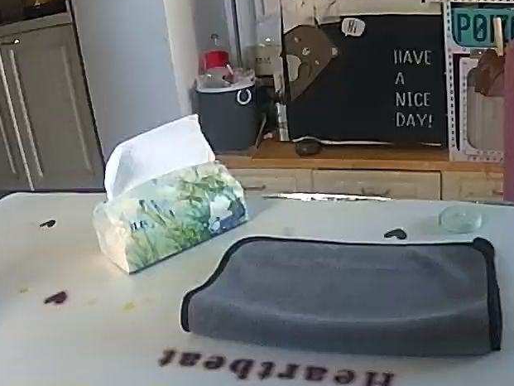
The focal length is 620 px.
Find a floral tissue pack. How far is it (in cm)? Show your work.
Location: (160, 210)
Endpoints: (94, 223), (223, 165)
Span in the image = sqrt((223 - 94)**2 + (223 - 165)**2) = 141 px
Actual span ~ 17.6 cm
Distance from the camera = focal length * actual span / span in the image = 620 * 17.6 / 141 = 77.4 cm
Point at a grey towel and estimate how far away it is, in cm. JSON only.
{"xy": [423, 300], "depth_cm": 59.5}
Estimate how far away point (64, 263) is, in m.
0.751
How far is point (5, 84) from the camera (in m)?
2.501
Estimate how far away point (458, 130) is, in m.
2.125
